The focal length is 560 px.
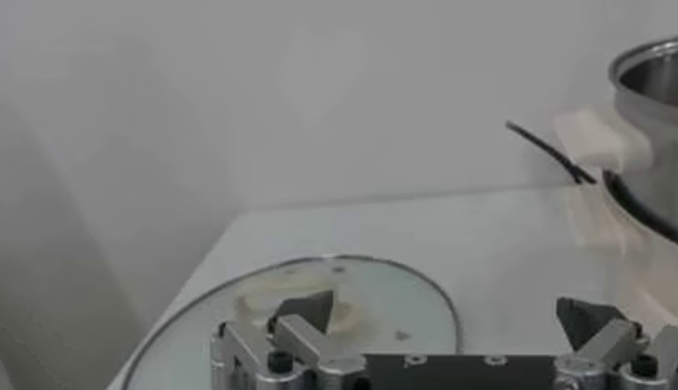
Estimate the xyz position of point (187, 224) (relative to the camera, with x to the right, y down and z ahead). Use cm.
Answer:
(-20.1, 3.9, 78.8)

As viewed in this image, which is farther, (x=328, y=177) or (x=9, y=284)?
(x=9, y=284)

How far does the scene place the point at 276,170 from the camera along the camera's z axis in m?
0.733

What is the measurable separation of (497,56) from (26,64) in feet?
1.847

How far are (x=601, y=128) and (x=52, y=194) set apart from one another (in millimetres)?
719

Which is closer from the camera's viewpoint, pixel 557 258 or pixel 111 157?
pixel 557 258

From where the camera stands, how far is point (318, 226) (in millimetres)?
699

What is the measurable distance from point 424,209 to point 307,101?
0.645 ft

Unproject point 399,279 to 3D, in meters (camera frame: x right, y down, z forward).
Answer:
(0.062, 0.085, 0.558)

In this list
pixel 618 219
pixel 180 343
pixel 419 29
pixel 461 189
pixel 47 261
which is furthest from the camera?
pixel 47 261

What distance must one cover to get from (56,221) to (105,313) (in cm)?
16.0

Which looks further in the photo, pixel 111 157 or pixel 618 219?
pixel 111 157

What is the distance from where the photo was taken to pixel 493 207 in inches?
26.14

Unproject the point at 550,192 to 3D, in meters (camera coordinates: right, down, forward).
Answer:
(0.269, -0.003, 0.674)

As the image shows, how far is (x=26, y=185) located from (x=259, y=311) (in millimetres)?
473

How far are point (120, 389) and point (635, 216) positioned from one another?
42.7 centimetres

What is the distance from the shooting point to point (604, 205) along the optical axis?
1.093 feet

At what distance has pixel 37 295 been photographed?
87.7cm

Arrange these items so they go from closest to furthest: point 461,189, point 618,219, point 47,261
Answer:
point 618,219 → point 461,189 → point 47,261

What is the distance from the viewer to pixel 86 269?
84.3cm

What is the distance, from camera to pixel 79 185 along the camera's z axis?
2.563ft

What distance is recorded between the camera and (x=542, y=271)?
1.751ft

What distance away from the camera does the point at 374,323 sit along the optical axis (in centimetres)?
50.6
